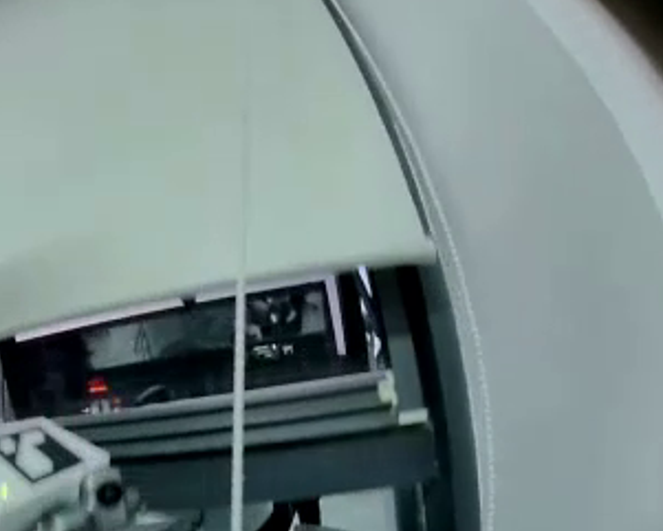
Tell me the distance from the viewpoint to the surface at 373,454.
Answer: around 33.3 cm
How far into the scene is the surface at 470,470, counting from the camera?
Answer: around 30.0 cm
Could you estimate how far the surface at 296,435 is from the camera?
Answer: around 32.3 cm
Camera distance of the surface at 172,430?
Answer: around 31.1 cm
Depth reading at the surface at 256,410?
Answer: around 33.6 cm
